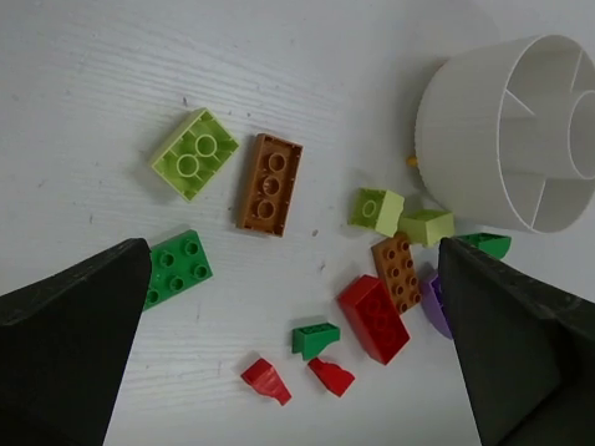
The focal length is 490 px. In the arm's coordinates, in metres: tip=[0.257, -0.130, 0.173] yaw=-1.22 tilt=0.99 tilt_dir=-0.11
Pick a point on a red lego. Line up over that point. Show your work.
Red lego: at (365, 302)
Going straight down, the gripper lands at: (144, 215)
Offset right in the image: about 0.158 m
Offset up in the image: about -0.073 m
Image right, in the arm's axes = (cos(yaw), sin(yaw)) = (cos(-1.22), sin(-1.22)) = (0.344, -0.939)
Image up, in the arm's axes = (-sin(yaw), cos(yaw)) = (0.939, 0.344)
Move = offset right * image right + offset up * image up = 0.158 * (0.344, -0.939) + (-0.073) * (0.939, 0.344) = (-0.014, -0.173) m
Target = tip + move = (0.257, -0.130) + (-0.014, -0.173) = (0.243, -0.303) m
Distance to move = sqrt((-0.014)^2 + (-0.173)^2) = 0.174 m
Lined up before moving (within 0.02 m)? 0.174 >= 0.02, so no
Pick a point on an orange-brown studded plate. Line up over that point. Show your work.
Orange-brown studded plate: at (276, 157)
Going straight down, the gripper lands at: (144, 215)
Offset right in the image: about 0.086 m
Offset up in the image: about 0.035 m
Image right, in the arm's axes = (cos(yaw), sin(yaw)) = (cos(-1.22), sin(-1.22)) = (0.344, -0.939)
Image up, in the arm's axes = (-sin(yaw), cos(yaw)) = (0.939, 0.344)
Move = offset right * image right + offset up * image up = 0.086 * (0.344, -0.939) + 0.035 * (0.939, 0.344) = (0.062, -0.069) m
Target = tip + move = (0.257, -0.130) + (0.062, -0.069) = (0.319, -0.199) m
Distance to move = sqrt(0.062^2 + (-0.069)^2) = 0.093 m
Lined up before moving (within 0.02 m)? 0.093 >= 0.02, so no
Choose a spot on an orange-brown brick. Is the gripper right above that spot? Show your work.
Orange-brown brick: at (393, 252)
Going straight down, the gripper lands at: (144, 215)
Offset right in the image: about 0.190 m
Offset up in the image: about -0.039 m
Image right, in the arm's axes = (cos(yaw), sin(yaw)) = (cos(-1.22), sin(-1.22)) = (0.344, -0.939)
Image up, in the arm's axes = (-sin(yaw), cos(yaw)) = (0.939, 0.344)
Move = offset right * image right + offset up * image up = 0.190 * (0.344, -0.939) + (-0.039) * (0.939, 0.344) = (0.029, -0.192) m
Target = tip + move = (0.257, -0.130) + (0.029, -0.192) = (0.286, -0.322) m
Distance to move = sqrt(0.029^2 + (-0.192)^2) = 0.194 m
Lined up (within 0.02 m)? 0.194 >= 0.02, so no
